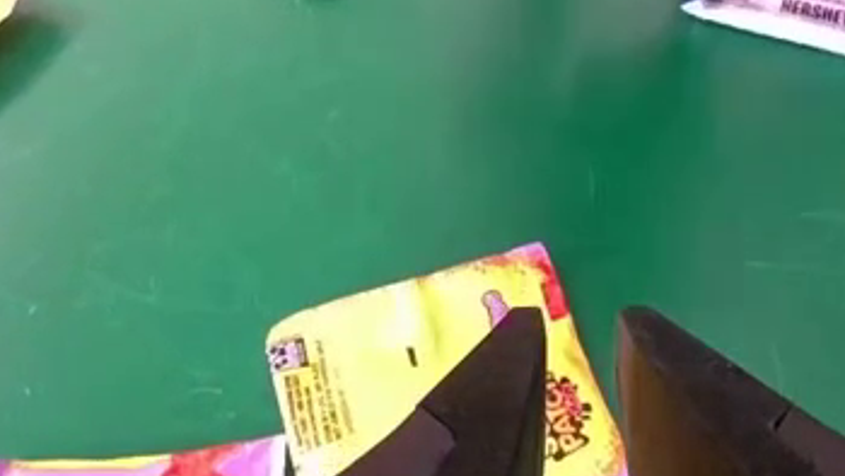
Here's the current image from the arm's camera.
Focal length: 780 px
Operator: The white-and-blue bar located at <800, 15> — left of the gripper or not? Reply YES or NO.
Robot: NO
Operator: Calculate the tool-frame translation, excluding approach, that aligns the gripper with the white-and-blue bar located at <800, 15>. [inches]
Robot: Go 3.8 in to the right and 0.9 in up.
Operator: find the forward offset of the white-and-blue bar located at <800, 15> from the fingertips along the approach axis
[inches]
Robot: 8.3 in more.
